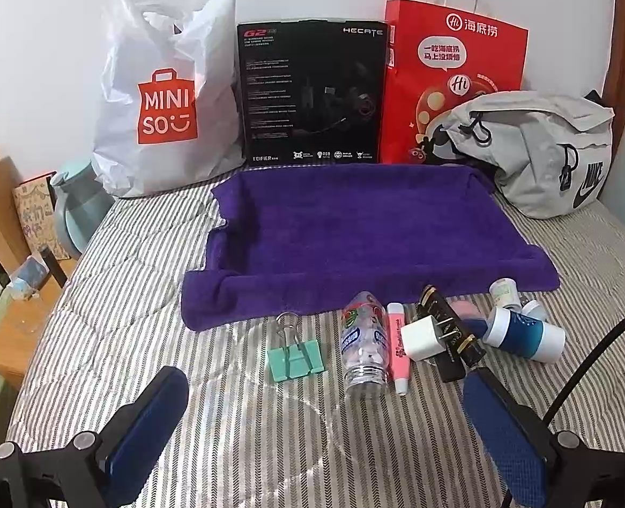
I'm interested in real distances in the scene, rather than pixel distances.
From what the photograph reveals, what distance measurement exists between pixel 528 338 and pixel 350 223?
0.782 ft

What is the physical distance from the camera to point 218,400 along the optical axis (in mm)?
234

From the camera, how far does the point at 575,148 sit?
35.6 centimetres

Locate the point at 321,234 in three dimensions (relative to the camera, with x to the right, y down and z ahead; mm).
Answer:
(10, -22, 375)

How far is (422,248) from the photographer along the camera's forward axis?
1.166ft

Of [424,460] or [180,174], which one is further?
[180,174]

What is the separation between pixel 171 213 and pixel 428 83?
1.349ft

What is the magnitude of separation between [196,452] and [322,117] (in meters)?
0.452

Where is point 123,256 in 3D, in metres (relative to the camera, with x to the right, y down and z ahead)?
(-0.240, 0.000, 0.370)

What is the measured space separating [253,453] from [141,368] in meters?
0.131

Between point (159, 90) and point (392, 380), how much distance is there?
1.407 feet

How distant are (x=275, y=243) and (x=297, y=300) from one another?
0.098m

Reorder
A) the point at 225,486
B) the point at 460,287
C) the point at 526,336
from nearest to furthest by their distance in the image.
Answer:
the point at 225,486 < the point at 526,336 < the point at 460,287

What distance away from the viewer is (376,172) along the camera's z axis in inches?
17.18

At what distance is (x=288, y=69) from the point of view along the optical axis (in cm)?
41.5

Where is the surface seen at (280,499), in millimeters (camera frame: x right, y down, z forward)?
(-23, 163, 175)

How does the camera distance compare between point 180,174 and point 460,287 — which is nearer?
point 460,287

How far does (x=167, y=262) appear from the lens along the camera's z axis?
1.178 ft

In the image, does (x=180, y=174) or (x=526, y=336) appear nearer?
(x=526, y=336)

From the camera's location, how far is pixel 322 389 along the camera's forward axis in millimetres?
240

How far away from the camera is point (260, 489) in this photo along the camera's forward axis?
18.0 centimetres

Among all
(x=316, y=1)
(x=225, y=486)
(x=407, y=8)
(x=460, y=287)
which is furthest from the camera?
(x=316, y=1)

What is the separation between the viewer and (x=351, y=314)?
0.855ft
